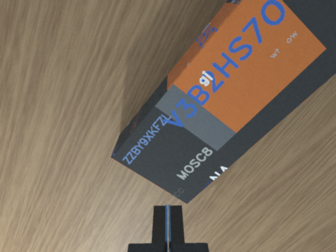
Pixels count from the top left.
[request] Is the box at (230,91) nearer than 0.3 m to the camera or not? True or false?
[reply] true
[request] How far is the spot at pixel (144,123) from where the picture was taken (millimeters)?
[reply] Close to 177 mm.
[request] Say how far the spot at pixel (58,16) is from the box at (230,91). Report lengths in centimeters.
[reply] Around 14 cm.
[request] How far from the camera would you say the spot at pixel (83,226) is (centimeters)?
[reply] 29 cm.
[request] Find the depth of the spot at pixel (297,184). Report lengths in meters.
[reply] I'd say 0.25 m.
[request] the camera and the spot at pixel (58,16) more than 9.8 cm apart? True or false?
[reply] true
